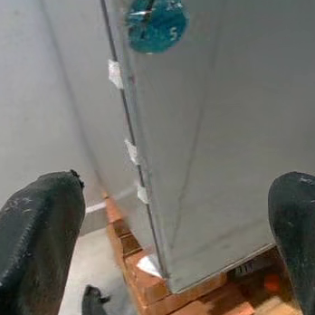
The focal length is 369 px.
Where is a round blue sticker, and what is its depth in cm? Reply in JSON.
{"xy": [157, 21], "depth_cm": 40.3}
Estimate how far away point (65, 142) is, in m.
0.962
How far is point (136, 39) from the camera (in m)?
0.404
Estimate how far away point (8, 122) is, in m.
0.885
